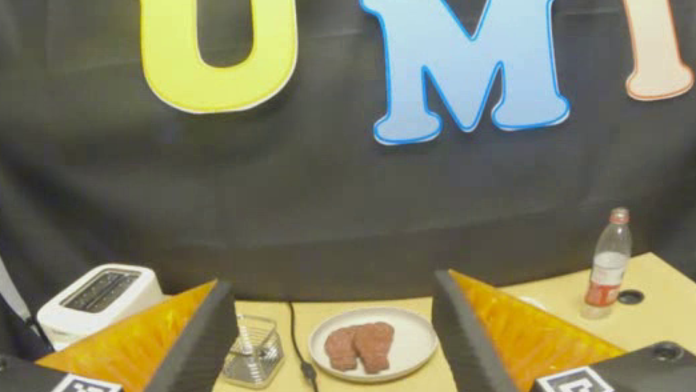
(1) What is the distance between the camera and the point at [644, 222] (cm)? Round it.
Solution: 80 cm
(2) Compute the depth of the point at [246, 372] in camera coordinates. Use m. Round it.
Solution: 0.63 m
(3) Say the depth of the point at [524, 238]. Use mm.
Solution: 820 mm
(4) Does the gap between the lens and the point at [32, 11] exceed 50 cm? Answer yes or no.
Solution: Yes
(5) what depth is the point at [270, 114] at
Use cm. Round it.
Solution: 74 cm
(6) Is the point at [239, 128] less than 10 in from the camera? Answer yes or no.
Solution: No
